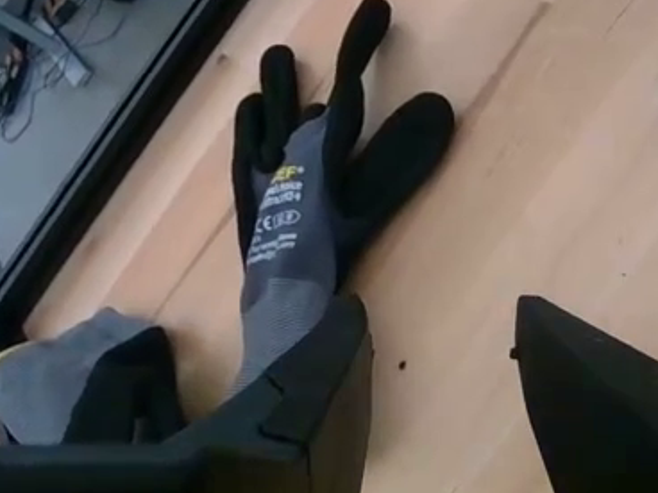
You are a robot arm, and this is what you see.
Let me know whether point column 315, row 122 is farther from the camera than 580 millimetres. Return a boolean. -> false
Let me know the depth of point column 16, row 286. Measure in millimetres. Leave out the unit. -> 373
whether point column 503, row 467 is farther from the viewer than point column 657, row 417
Return a boolean. -> true
How far is point column 270, row 324 from me, looking through this camera? Measure in millimetres. Leave out the unit. -> 225
Depth reading at point column 460, row 211? Measure in millimetres. Leave out the unit. -> 220
Give me the range from the camera to point column 138, row 404. Measure in millimetres. Leave out the unit. -> 242
I need the actual distance from point column 16, row 286 to point column 270, row 324, not the on-screen one. Measure in millimetres. Leave out the unit. -> 224
How far is point column 315, row 122 located from point column 460, row 211? Measure in millimetres. Leave out the unit. -> 76
